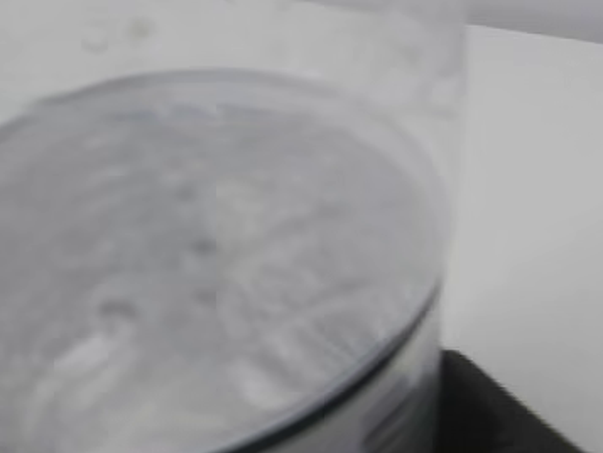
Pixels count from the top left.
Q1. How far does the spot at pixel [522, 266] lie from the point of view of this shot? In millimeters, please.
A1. It's about 272 mm away.

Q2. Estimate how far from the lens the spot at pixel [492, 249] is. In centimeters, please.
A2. Its depth is about 28.1 cm.

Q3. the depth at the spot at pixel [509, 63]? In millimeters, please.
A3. I'd say 388 mm.

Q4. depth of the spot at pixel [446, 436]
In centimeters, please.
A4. Looks like 10.4 cm.

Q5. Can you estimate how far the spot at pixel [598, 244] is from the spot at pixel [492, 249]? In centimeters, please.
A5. It comes to 3.2 cm.

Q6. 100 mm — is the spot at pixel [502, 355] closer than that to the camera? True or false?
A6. false

